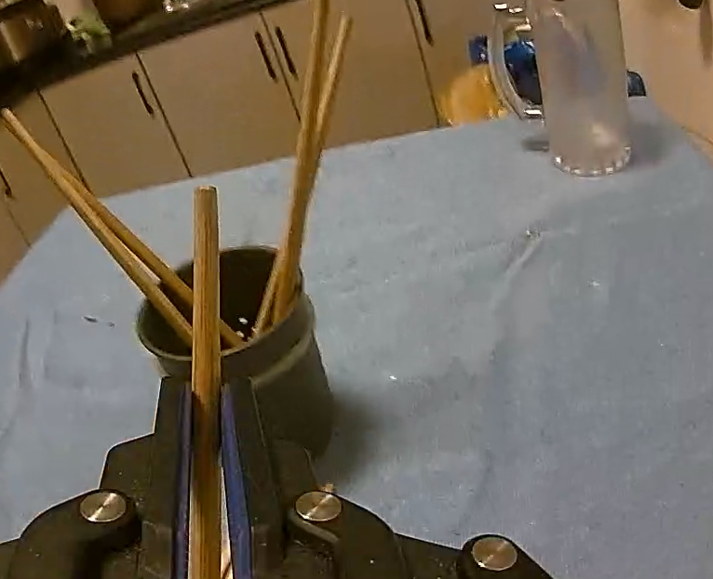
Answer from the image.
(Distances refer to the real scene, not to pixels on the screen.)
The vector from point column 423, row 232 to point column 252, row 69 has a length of 44.7 inches.
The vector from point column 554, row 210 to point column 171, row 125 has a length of 52.2 inches.
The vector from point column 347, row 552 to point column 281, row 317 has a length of 7.0 inches.
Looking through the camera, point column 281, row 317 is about 9.7 inches away.
